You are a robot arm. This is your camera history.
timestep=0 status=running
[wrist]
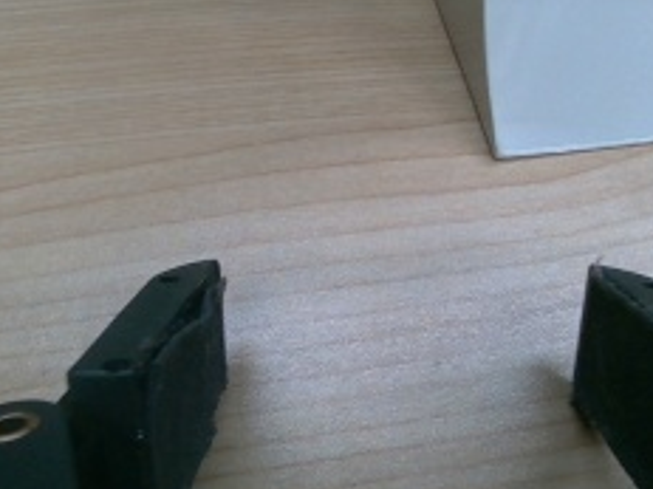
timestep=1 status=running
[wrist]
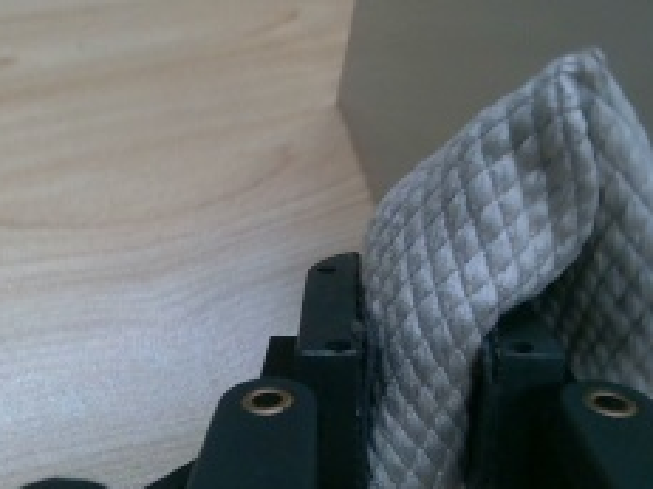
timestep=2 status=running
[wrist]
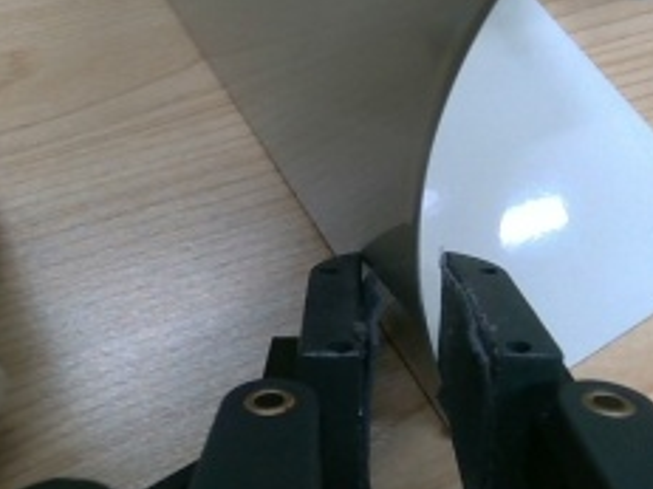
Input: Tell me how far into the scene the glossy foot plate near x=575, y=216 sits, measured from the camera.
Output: 13.1cm
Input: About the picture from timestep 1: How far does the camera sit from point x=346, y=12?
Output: 23.6cm
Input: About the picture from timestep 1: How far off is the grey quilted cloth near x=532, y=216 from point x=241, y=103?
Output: 14.3cm
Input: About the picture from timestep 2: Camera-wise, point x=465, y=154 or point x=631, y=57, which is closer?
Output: point x=465, y=154
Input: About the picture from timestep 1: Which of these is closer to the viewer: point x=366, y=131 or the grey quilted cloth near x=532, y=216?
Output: the grey quilted cloth near x=532, y=216
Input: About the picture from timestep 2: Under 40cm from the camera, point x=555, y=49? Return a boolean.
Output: true
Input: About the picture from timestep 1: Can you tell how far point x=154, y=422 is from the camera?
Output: 14.9cm
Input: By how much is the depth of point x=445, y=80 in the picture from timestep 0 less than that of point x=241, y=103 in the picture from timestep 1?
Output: 6.1cm
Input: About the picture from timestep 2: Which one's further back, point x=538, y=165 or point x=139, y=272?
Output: point x=538, y=165
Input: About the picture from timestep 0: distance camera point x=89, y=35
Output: 15.5cm
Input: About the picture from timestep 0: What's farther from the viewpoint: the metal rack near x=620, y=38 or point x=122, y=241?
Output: the metal rack near x=620, y=38
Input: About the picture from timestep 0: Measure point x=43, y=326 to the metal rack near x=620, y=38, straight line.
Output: 14.6cm
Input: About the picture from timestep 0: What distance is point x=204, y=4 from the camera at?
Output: 16.1cm
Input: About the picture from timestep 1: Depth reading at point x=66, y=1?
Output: 21.9cm
